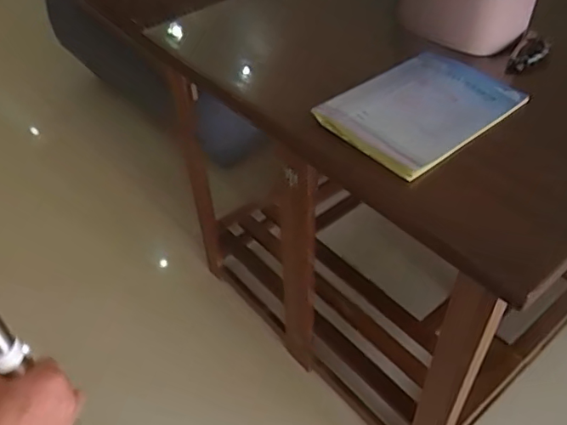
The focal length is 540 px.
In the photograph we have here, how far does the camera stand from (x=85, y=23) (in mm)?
1749

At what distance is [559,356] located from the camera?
4.327ft

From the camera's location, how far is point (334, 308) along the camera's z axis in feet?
3.902

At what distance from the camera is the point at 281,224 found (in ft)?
4.613

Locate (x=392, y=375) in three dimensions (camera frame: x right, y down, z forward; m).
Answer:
(0.215, 0.321, 1.062)

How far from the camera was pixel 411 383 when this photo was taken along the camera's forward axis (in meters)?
1.033

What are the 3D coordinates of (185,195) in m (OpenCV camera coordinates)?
(-0.314, -0.056, 1.729)

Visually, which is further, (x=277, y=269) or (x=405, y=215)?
(x=277, y=269)

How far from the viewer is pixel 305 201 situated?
1.334m

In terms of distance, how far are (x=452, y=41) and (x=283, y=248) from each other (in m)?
0.618

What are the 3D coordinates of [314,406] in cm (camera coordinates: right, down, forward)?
(7.1, 45.1, 125.0)

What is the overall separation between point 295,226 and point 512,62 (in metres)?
0.658

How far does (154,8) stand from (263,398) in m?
1.160

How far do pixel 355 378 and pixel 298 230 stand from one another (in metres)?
0.391

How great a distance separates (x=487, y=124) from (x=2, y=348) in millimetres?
631

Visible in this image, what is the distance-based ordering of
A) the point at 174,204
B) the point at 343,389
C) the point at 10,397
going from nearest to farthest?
the point at 10,397
the point at 343,389
the point at 174,204

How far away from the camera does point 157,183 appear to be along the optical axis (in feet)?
5.703

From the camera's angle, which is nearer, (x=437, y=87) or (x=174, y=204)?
(x=437, y=87)

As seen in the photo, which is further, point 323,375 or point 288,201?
point 288,201

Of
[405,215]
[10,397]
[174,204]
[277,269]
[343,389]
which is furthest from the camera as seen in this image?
[174,204]

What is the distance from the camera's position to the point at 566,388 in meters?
1.295

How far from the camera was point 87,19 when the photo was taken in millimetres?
1742

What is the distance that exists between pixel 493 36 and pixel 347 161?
18.37 inches
